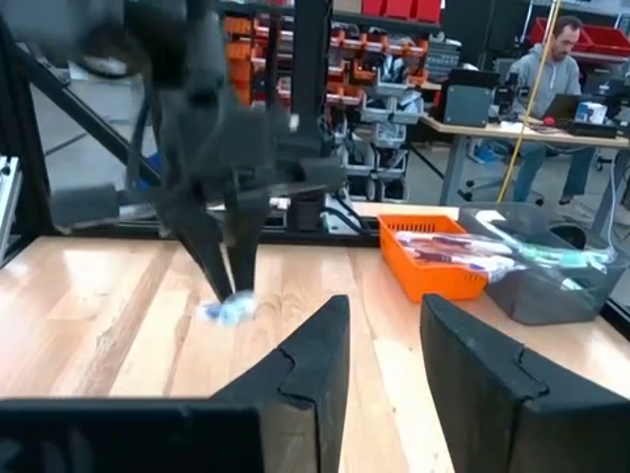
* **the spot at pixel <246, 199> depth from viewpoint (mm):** 269
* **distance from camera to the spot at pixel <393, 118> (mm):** 2120
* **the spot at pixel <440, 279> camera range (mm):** 487
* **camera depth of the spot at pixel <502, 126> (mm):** 2187
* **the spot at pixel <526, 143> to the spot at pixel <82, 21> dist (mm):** 2935
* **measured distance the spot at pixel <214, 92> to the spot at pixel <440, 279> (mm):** 338
